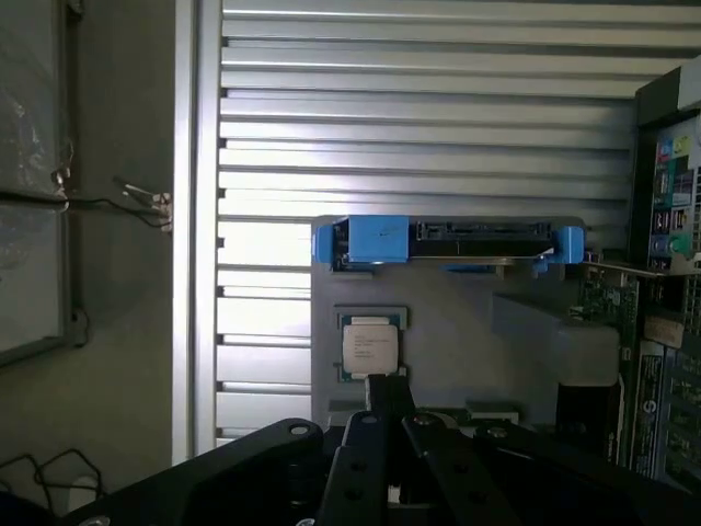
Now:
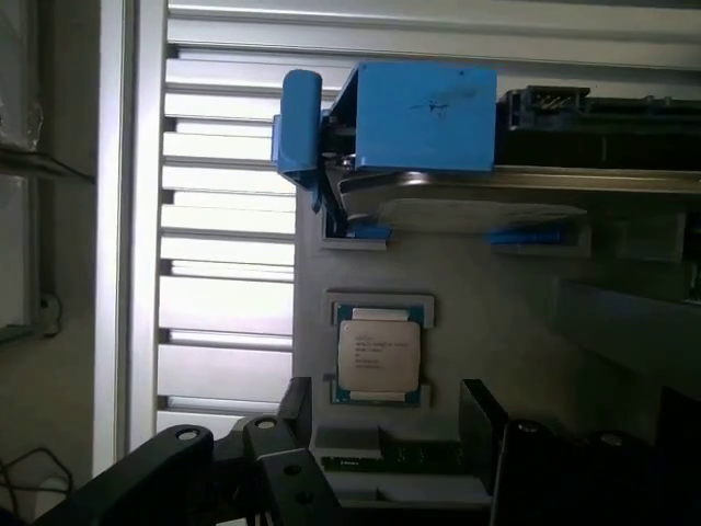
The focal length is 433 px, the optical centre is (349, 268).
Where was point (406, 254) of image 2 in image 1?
[388, 279]
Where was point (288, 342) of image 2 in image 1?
[308, 341]
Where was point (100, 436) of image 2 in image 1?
[177, 411]
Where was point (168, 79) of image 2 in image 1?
[220, 163]
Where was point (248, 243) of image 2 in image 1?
[278, 274]
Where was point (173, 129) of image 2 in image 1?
[225, 196]
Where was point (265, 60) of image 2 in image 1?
[287, 148]
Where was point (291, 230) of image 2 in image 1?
[309, 264]
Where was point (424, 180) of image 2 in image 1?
[380, 261]
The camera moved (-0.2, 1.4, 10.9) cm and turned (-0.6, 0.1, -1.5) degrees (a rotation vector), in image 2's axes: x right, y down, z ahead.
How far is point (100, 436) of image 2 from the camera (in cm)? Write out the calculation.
In image 1: (177, 411)
Lens distortion: small
Corrected for the turn = (177, 411) rotated by (0.6, -0.1, 1.5) degrees = (173, 402)
Shift in x = 173 − 100 = 73 px
Pixels from centre = 173 − 349 = -176 px
Depth = (focal length × move right − pixels from centre × move ahead) ÷ shift = (433 × (-0.2) − (-176) × 10.9) ÷ 73 = (-86.6 − (-1918.4)) ÷ 73 = 1831.8 ÷ 73 = 25.1 cm
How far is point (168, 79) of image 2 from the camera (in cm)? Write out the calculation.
In image 1: (220, 163)
Lens distortion: small
Corrected for the turn = (220, 163) rotated by (0.6, -0.1, 1.5) degrees = (222, 155)
Shift in y = 155 − 79 = 76 px
Pixels from centre = 155 − 268 = -113 px
Depth = (focal length × move down − pixels from centre × move ahead) ÷ shift = (433 × 1.4 − (-113) × 10.9) ÷ 76 = (606.2 − (-1231.7)) ÷ 76 = 1837.9 ÷ 76 = 24.2 cm
